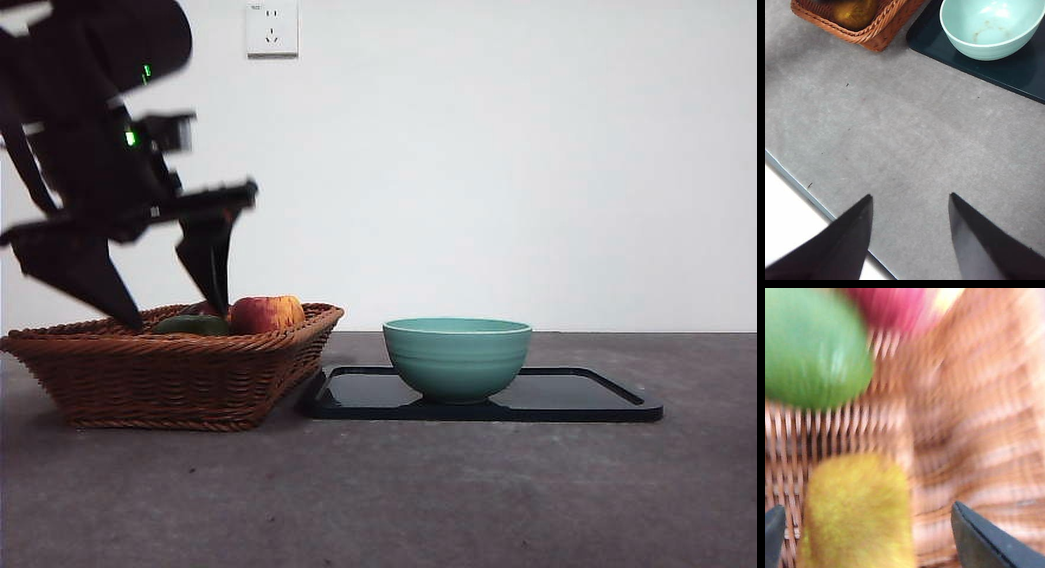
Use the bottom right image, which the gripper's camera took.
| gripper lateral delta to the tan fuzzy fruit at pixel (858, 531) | 0.6 cm left |
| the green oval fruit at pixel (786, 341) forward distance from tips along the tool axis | 3.8 cm |
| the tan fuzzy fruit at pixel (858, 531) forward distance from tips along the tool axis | 1.0 cm |
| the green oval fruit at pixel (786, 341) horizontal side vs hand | left |
